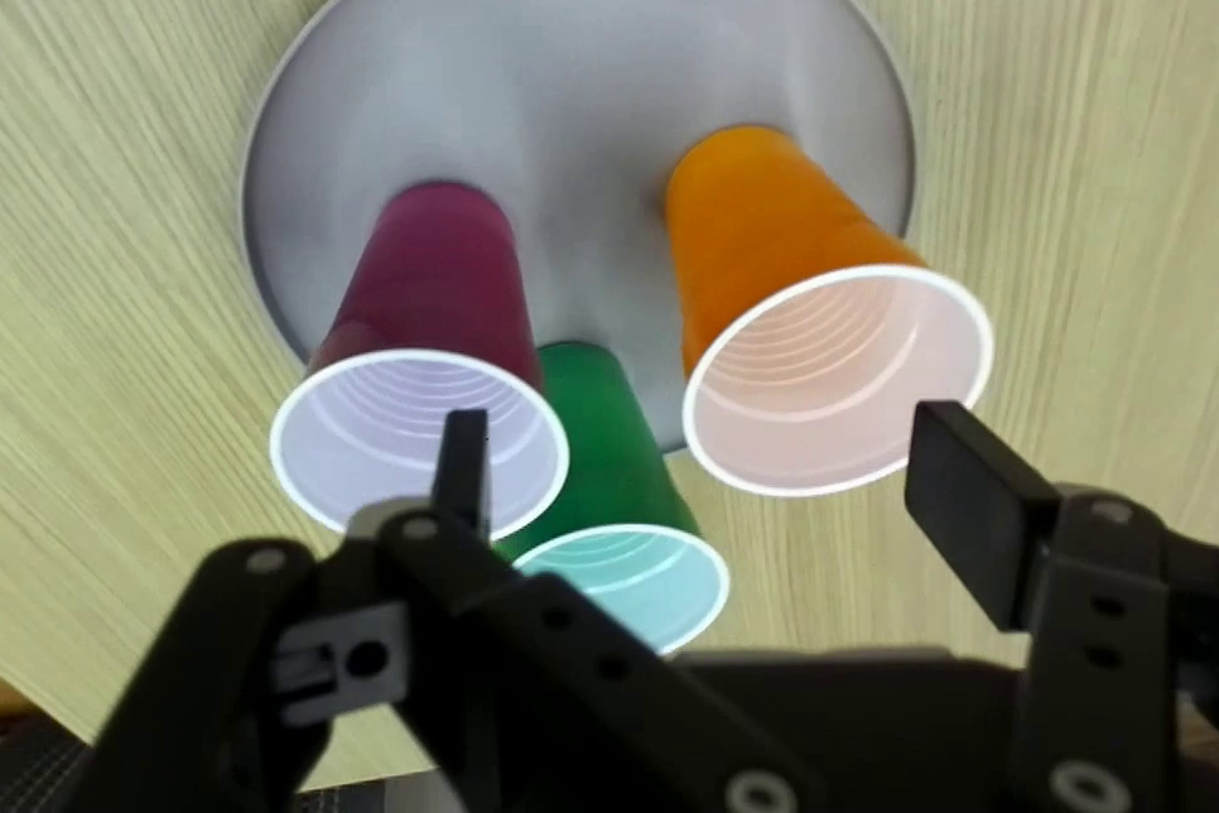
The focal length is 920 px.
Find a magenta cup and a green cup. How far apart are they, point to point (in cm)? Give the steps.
Magenta cup: at (424, 354), depth ≈ 25.8 cm
Green cup: at (637, 562), depth ≈ 37.8 cm
Difference across the image ≈ 11.4 cm
Depth difference = 37.8 - 25.8 = 12.0 cm
Total distance = √(difference across the image² + depth difference²) = √(11.4² + 12.0²) = 16.6 cm
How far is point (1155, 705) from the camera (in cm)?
7.7
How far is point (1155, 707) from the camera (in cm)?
7.7
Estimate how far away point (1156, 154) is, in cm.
37.0
